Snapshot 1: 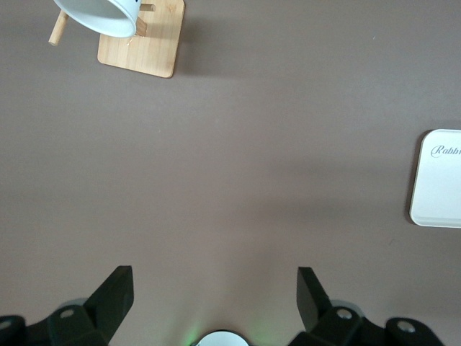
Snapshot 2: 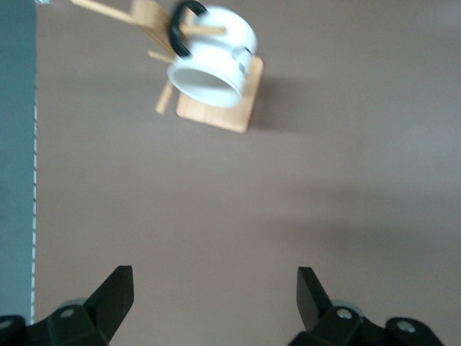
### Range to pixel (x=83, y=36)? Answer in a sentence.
Relative to the camera, pixel (x=83, y=36) sits at a depth of 654 millimetres.

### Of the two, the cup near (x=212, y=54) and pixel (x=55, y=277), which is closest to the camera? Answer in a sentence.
Comparing the cup near (x=212, y=54) and pixel (x=55, y=277), the smaller distance from the camera belongs to the cup near (x=212, y=54).

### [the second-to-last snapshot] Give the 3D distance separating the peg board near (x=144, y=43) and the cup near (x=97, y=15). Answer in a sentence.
The segment joining the peg board near (x=144, y=43) and the cup near (x=97, y=15) has a length of 240 millimetres.

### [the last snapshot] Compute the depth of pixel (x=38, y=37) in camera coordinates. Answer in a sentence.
The distance from the camera to pixel (x=38, y=37) comes out to 670 millimetres.

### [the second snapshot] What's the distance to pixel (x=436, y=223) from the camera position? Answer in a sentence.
In camera coordinates, pixel (x=436, y=223) has a depth of 576 millimetres.

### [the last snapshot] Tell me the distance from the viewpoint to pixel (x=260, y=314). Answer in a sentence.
The range from the camera to pixel (x=260, y=314) is 642 millimetres.

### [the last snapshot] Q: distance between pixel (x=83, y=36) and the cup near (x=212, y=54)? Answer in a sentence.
Measured in 3D, the distance from pixel (x=83, y=36) to the cup near (x=212, y=54) is 513 millimetres.

